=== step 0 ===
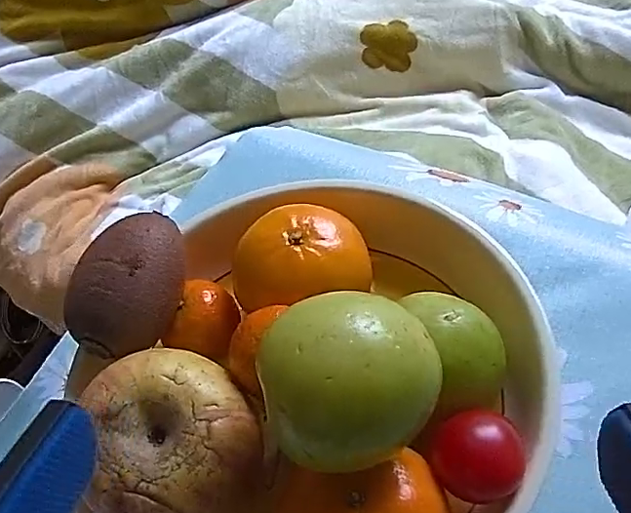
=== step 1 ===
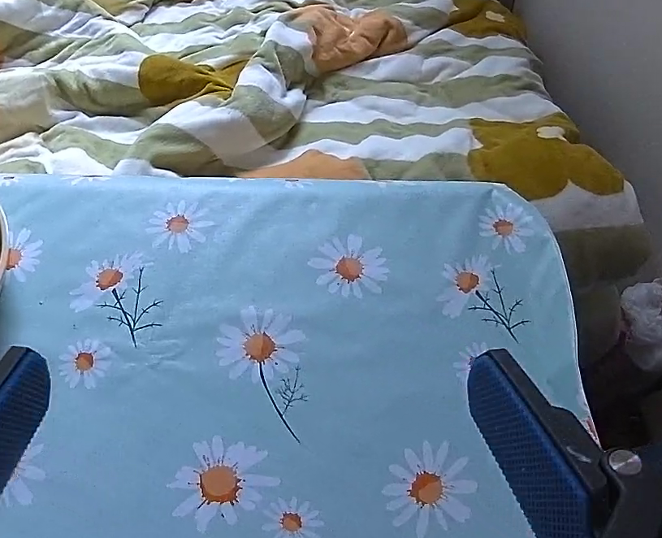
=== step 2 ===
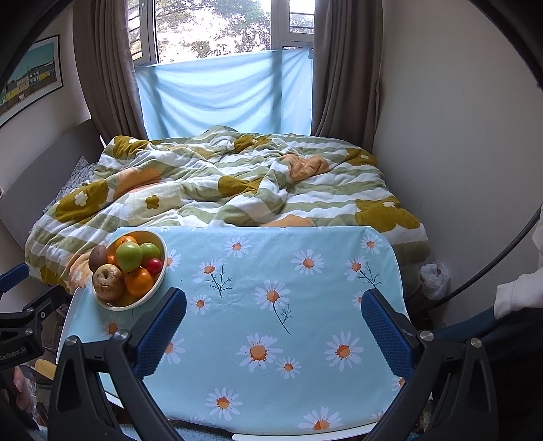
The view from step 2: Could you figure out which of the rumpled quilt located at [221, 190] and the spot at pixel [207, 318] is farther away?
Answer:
the rumpled quilt located at [221, 190]
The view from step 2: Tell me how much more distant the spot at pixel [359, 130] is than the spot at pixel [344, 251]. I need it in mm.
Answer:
842 mm
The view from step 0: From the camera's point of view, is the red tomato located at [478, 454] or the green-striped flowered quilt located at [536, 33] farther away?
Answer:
the green-striped flowered quilt
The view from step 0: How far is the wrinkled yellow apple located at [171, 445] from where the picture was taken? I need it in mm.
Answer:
186 mm
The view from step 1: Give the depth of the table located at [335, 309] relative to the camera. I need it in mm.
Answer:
374 mm
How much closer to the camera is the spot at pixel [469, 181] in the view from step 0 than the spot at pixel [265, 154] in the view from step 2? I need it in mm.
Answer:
705 mm
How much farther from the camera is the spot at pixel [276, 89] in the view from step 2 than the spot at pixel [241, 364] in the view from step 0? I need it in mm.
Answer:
1010 mm
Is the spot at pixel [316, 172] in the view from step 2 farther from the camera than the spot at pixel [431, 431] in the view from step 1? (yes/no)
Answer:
yes
